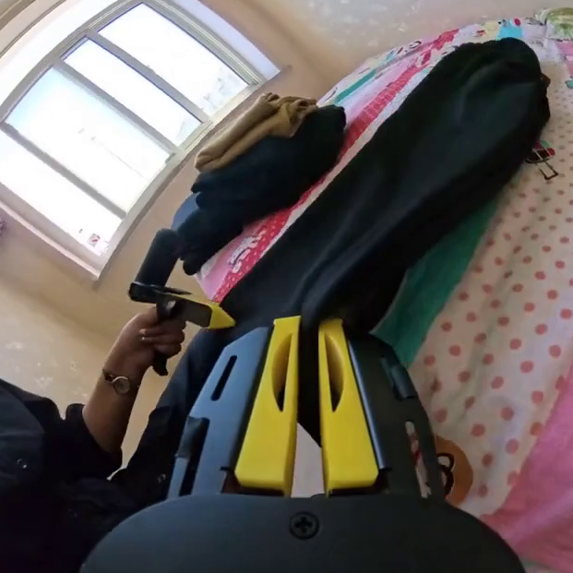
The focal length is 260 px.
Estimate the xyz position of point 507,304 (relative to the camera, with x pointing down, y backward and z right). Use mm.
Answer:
(7, -146, 160)

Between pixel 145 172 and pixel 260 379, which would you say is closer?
pixel 260 379

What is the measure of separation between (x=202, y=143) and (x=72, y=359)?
1.373 m

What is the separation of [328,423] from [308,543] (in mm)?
35

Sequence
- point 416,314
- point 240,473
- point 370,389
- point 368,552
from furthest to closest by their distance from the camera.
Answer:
point 416,314, point 370,389, point 240,473, point 368,552

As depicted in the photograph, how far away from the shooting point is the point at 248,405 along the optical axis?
2.91 inches

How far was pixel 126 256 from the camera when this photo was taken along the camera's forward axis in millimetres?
1356

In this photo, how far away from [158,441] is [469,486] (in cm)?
40.7

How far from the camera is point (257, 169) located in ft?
1.655

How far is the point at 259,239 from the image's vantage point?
522 millimetres

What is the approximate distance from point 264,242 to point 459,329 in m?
0.388

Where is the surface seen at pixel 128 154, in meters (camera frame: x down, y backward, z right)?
(-0.859, -1.382, -0.992)

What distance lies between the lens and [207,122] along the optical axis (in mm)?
1529

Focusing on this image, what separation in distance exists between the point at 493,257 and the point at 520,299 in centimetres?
4.6

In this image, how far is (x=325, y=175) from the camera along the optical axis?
51.6 cm

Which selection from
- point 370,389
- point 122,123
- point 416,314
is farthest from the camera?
point 122,123

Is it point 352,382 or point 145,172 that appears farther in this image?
point 145,172

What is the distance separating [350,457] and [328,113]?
719 millimetres

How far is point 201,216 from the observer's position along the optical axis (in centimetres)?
62.5

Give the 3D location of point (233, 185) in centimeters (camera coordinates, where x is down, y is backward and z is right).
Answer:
(-21.9, -54.1, -11.4)

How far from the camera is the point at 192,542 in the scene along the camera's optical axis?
0.034m

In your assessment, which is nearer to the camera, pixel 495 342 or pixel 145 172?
pixel 495 342

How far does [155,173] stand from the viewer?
1496 millimetres
